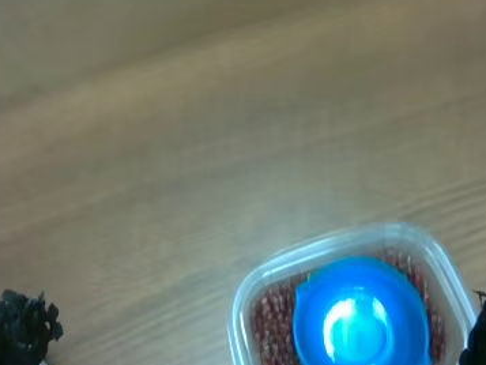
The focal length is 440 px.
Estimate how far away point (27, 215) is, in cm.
43.8
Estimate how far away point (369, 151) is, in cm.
42.7
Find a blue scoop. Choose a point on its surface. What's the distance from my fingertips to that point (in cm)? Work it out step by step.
Where the fingertips would meet: pixel (262, 321), depth: about 9.5 cm
Blue scoop: pixel (362, 334), depth: about 29.5 cm
Ahead = object depth - fingertip depth = 29.5 - 9.5 = 20.0 cm
Right of the fingertips: about 6.7 cm
Down from the fingertips: about 8.2 cm
Distance = sqrt(ahead^2 + right^2 + down^2) = sqrt(20.0^2 + 6.7^2 + 8.2^2) = 22.6 cm
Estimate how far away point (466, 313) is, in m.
0.291
